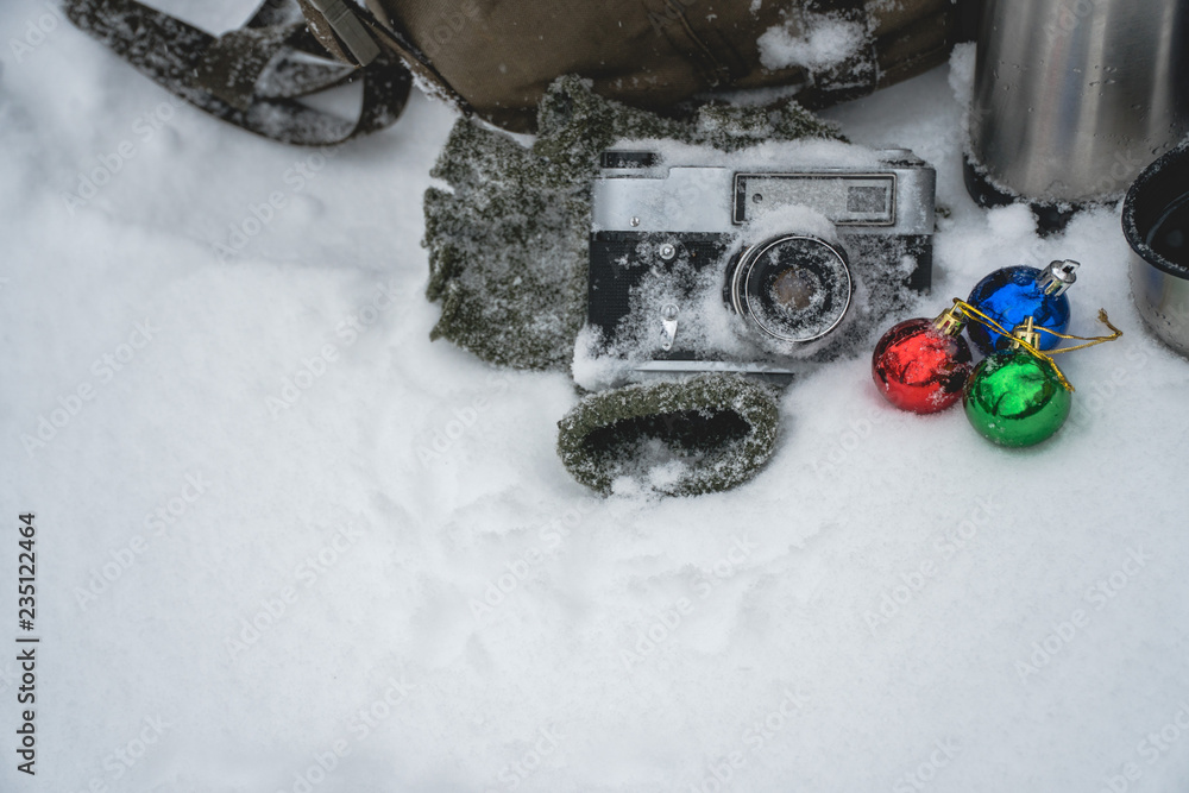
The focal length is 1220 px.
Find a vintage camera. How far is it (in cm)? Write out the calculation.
Location: (754, 252)
Edge pixels: (590, 281), (932, 224)
Size in pixels = √((932 − 590)² + (281 − 224)²) = 347 px
Physical size ≈ 14.6 cm
Distance = focal length × physical size ÷ size in pixels = 1220 × 14.6 ÷ 347 = 51.3 cm
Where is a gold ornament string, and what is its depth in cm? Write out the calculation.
Location: (1040, 329)
Edge pixels: (955, 309), (1113, 340)
Size in pixels = √((1113 − 955)² + (340 − 309)²) = 161 px
Physical size ≈ 6.4 cm
Distance = focal length × physical size ÷ size in pixels = 1220 × 6.4 ÷ 161 = 48.5 cm
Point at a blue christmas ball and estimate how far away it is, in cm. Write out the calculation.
Location: (1017, 307)
Edge pixels: (968, 302), (1068, 302)
Size in pixels = 1068 − 968 = 100 px
Physical size ≈ 4.0 cm
Distance = focal length × physical size ÷ size in pixels = 1220 × 4.0 ÷ 100 = 48.8 cm
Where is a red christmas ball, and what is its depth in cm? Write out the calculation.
Location: (923, 364)
Edge pixels: (880, 391), (964, 339)
Size in pixels = √((964 − 880)² + (391 − 339)²) = 99 px
Physical size ≈ 3.9 cm
Distance = focal length × physical size ÷ size in pixels = 1220 × 3.9 ÷ 99 = 48.1 cm
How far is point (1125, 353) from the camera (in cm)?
50.5
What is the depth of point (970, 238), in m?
0.549
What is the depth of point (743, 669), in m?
0.486
